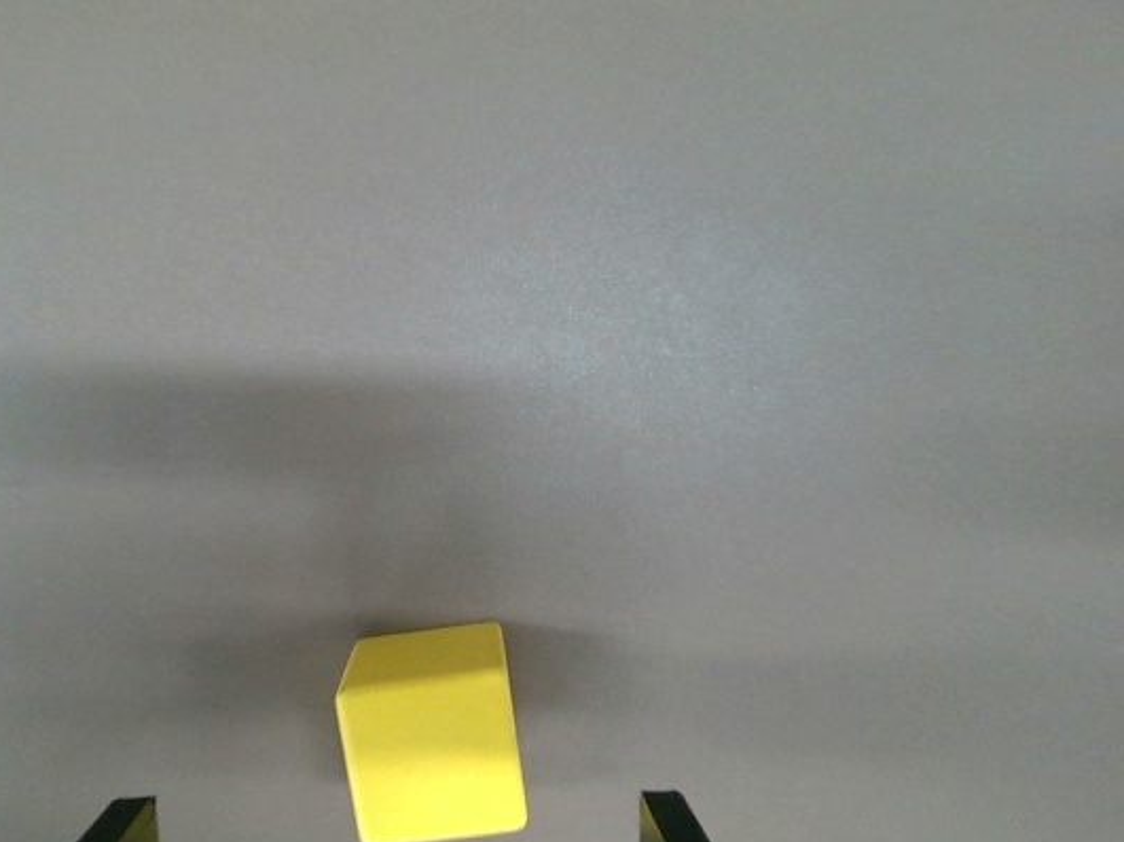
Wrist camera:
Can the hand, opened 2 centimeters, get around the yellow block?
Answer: no
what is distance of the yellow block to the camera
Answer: ~22.6 centimeters
